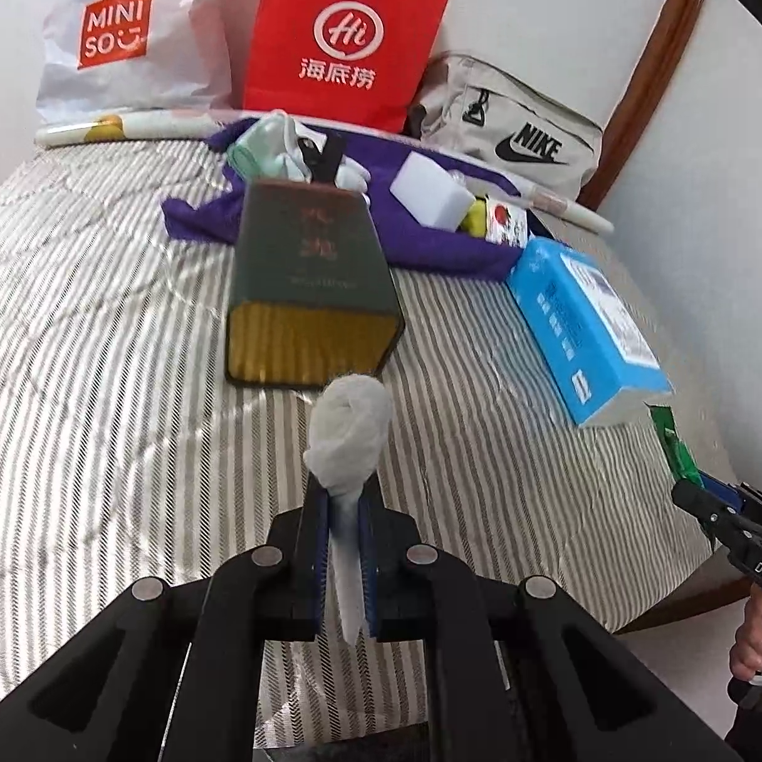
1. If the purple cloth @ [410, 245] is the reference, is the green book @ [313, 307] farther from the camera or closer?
Closer
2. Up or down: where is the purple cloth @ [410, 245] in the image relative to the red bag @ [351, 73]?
Down
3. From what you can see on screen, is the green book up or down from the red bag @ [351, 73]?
Down
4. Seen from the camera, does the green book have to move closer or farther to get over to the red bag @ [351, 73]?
Farther
